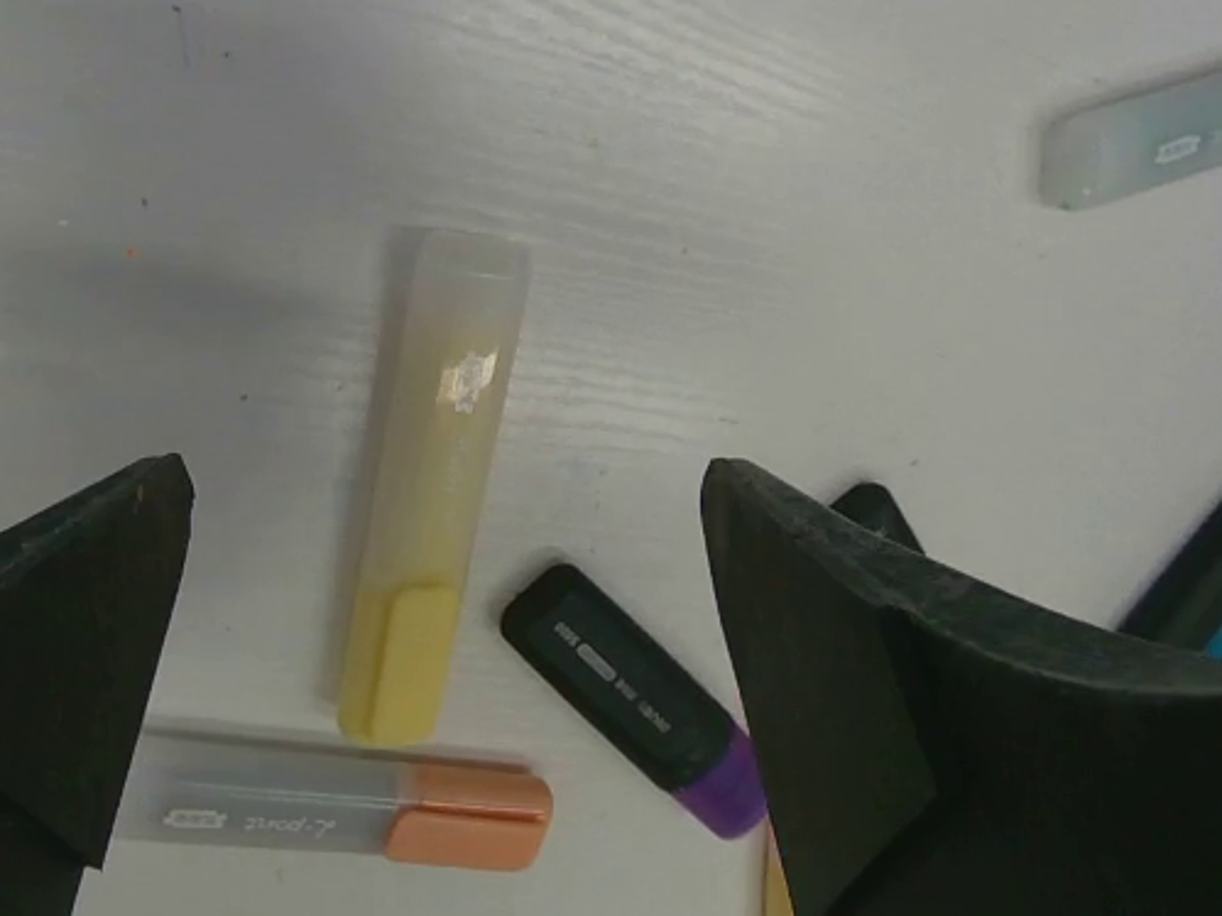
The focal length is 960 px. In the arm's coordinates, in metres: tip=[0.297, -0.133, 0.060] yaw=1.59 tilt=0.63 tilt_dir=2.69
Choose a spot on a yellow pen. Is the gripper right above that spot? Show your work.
Yellow pen: at (471, 277)
Going straight down, the gripper lands at: (374, 371)
Error right in the image ≈ 0.021 m
Error up in the image ≈ 0.018 m
Image right, in the arm's axes = (cos(yaw), sin(yaw)) = (cos(1.59), sin(1.59)) = (-0.019, 1.000)
Image up, in the arm's axes = (-sin(yaw), cos(yaw)) = (-1.000, -0.019)
Move = error right × image right + error up × image up = 0.021 × (-0.019, 1.000) + 0.018 × (-1.000, -0.019) = (-0.018, 0.021) m
Goal = tip + move = (0.297, -0.133) + (-0.018, 0.021) = (0.279, -0.112) m
Length of the move = √((-0.018)² + 0.021²) = 0.028 m
Lined up (within 0.02 m)? 0.028 ≥ 0.02, so no
